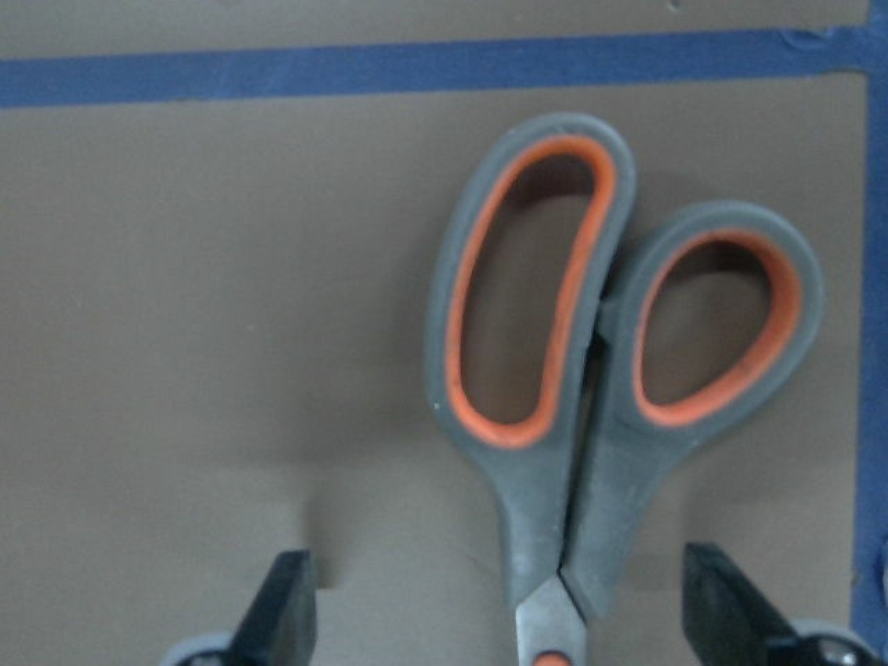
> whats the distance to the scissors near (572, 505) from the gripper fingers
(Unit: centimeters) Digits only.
3.1
